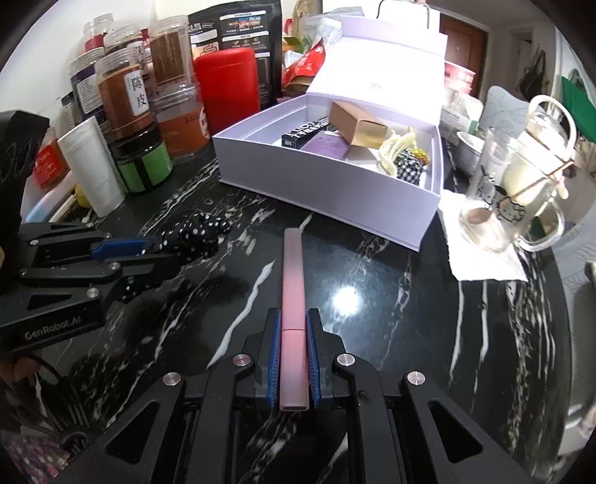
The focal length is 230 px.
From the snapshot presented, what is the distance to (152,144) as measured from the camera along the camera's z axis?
0.722ft

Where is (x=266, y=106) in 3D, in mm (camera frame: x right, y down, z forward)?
(-62, -272, 401)

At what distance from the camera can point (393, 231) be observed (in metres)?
0.180

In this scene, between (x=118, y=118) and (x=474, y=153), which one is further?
(x=474, y=153)

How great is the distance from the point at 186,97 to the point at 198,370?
0.991 ft

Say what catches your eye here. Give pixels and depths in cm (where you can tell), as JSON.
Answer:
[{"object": "long pink stick-shaped case", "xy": [293, 283], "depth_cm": 14.3}, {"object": "open lilac box", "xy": [336, 186], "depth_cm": 18.0}, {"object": "glass mug", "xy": [500, 209]}, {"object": "tan carton", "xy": [358, 125], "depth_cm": 23.8}]

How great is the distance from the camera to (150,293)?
15.4 cm

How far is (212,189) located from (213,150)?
0.111 meters

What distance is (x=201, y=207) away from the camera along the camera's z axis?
0.722 feet

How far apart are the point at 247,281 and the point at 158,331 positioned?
7.8 cm

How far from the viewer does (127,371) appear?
0.109 m

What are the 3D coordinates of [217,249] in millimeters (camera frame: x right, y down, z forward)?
(-54, 5, 147)

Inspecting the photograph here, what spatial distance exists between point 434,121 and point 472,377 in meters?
0.326

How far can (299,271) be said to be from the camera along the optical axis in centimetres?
15.2

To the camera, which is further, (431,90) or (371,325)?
(431,90)

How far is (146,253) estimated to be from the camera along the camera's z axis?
132mm

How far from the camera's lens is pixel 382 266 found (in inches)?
6.68
